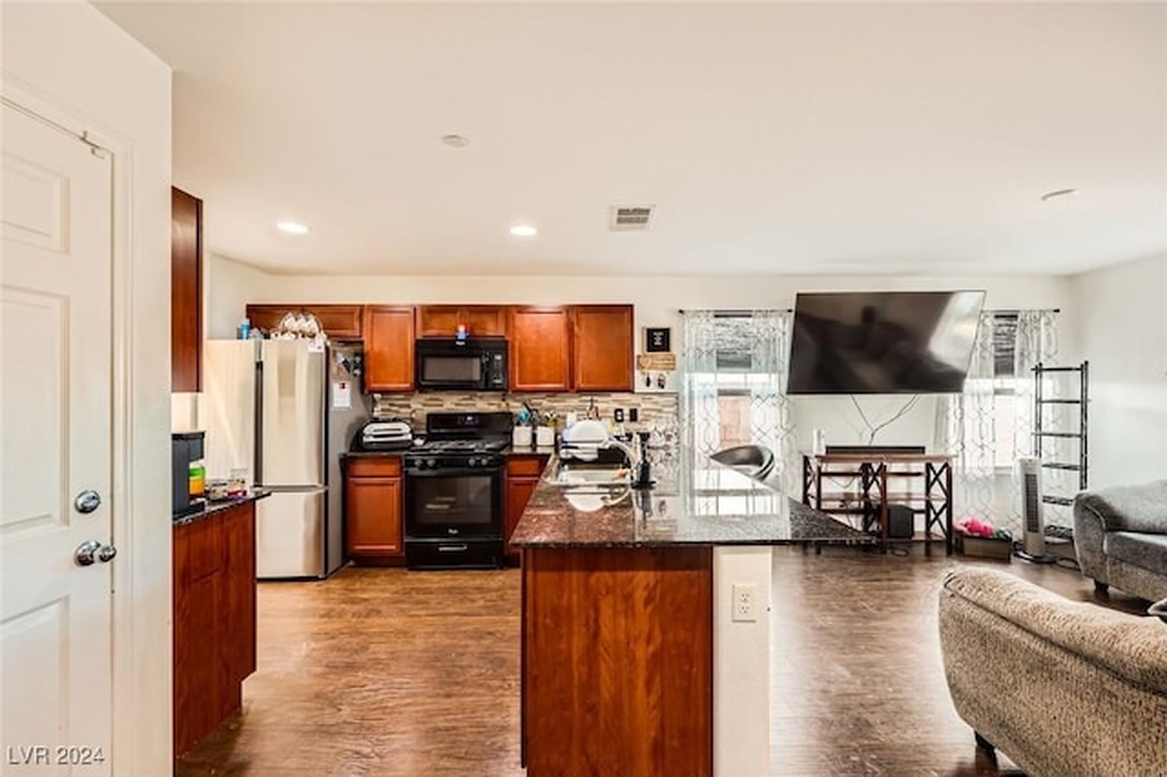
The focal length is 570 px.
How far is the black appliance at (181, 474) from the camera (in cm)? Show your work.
Edge pixels: (187, 432), (187, 515)
Actual size ~ 30.6 cm
Size in pixels = 515 - 432 = 83 px
Distance from the camera = focal length * actual size / size in pixels = 570 * 30.6 / 83 = 210.1 cm
